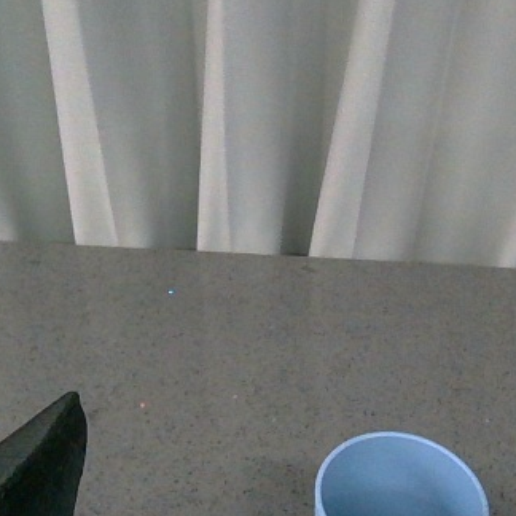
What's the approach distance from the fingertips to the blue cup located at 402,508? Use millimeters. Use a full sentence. Looking down the gripper's axis, the fingertips are behind the blue cup located at 402,508 by 157 mm.
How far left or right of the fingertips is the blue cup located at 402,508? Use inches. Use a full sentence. For the fingers to line up with the blue cup located at 402,508, the hand should shift 2.1 in right.
